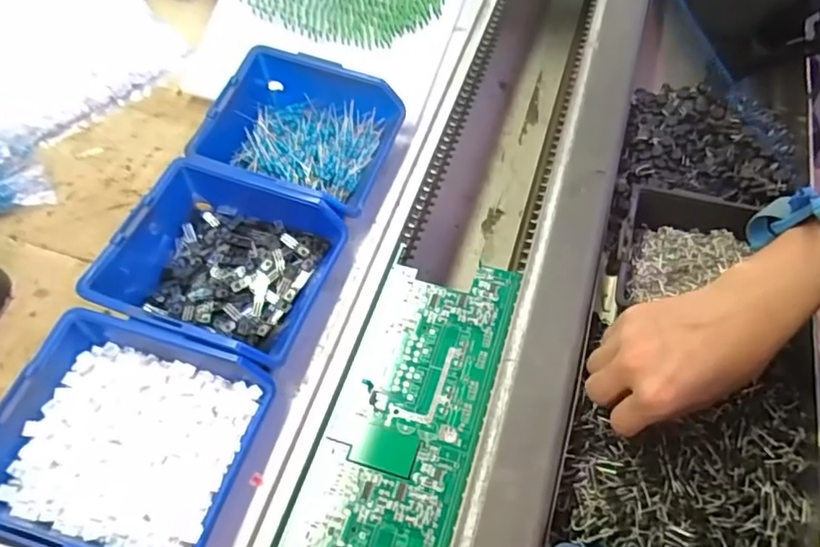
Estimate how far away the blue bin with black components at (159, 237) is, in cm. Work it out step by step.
Edge pixels: (126, 219), (319, 292)
Actual span ≈ 14.0 cm
Span in the image = sqrt((319 - 126)^2 + (292 - 219)^2) = 206 px
Focal length ≈ 570 px
Depth = focal length * actual span / span in the image = 570 * 14.0 / 206 = 38.7 cm
